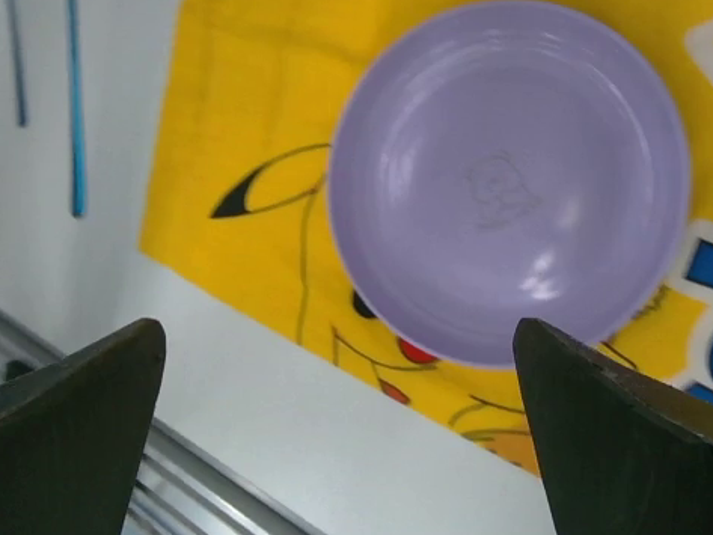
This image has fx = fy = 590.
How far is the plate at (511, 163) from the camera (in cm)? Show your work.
Actual size ≈ 19.8 cm
Edge pixels: (331, 228), (683, 132)
Size in pixels = √((683 - 331)² + (228 - 132)²) = 365 px
Distance from the camera = focal length · actual size / size in pixels = 590 · 19.8 / 365 = 32.0 cm
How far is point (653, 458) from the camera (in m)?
0.084
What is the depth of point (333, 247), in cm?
40.4
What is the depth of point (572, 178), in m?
0.318
